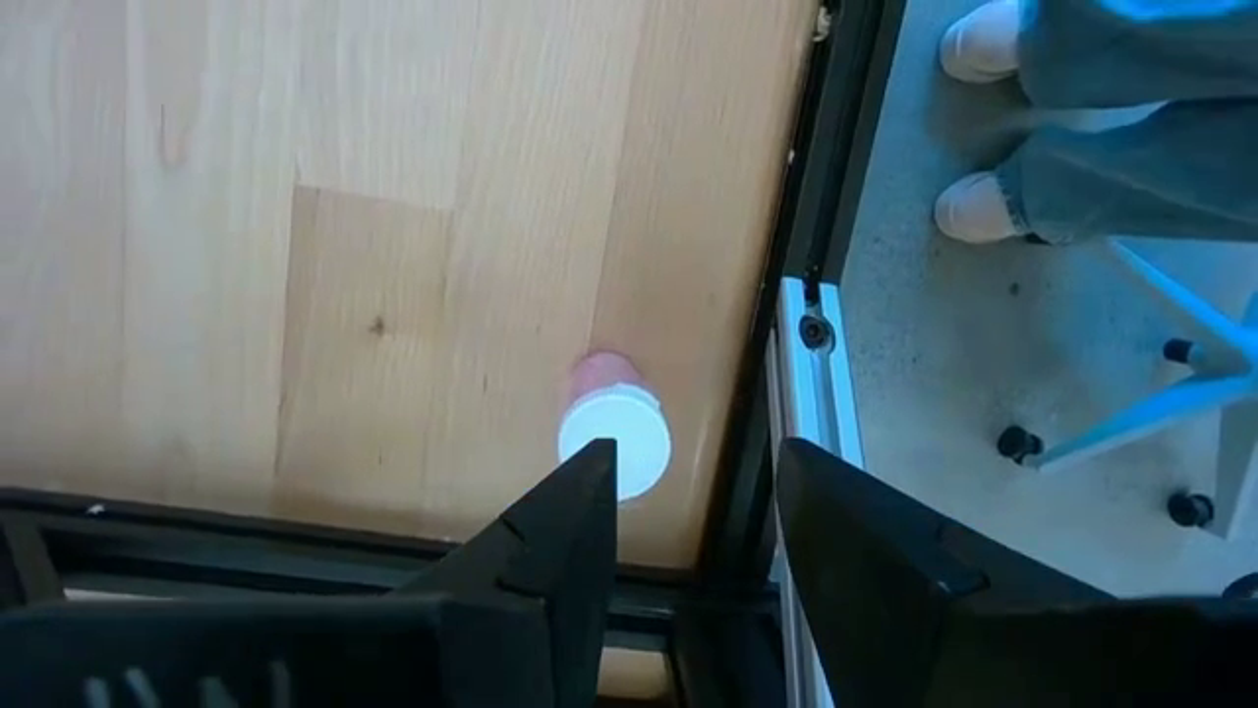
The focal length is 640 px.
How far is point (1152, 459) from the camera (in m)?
1.175
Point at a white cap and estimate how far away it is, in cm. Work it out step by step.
Location: (618, 412)
Edges: (572, 404), (666, 468)
Size in the image = √((666 − 572)² + (468 − 404)²) = 114 px
Real size ≈ 2.7 cm
Distance = focal length × real size ÷ size in the image = 640 × 2.7 ÷ 114 = 15.2 cm
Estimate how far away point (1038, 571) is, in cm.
6.2
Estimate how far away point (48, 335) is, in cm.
19.2
